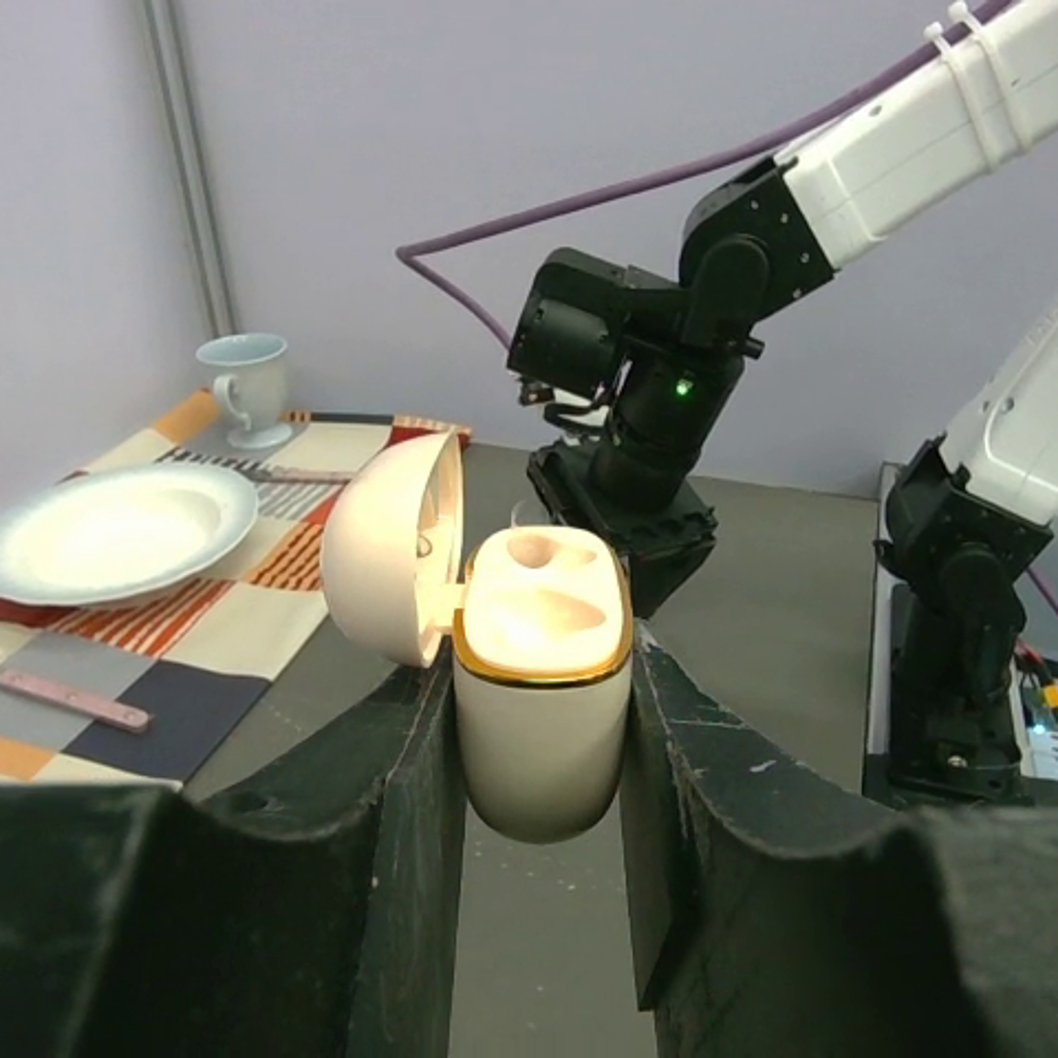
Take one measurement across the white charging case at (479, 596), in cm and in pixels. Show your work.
Physical size: about 5.2 cm
Edges: (377, 459), (616, 778)
Apparent size = sqrt((616 - 377)^2 + (778 - 459)^2) = 399 px
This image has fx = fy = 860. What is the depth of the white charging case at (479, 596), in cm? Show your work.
Depth = focal length * physical size / apparent size = 860 * 5.2 / 399 = 11.2 cm
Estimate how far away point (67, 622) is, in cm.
61.7
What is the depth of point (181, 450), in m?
0.851
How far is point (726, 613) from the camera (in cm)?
61.9
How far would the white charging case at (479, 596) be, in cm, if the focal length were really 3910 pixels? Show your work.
Depth = focal length * physical size / apparent size = 3910 * 5.2 / 399 = 51.0 cm
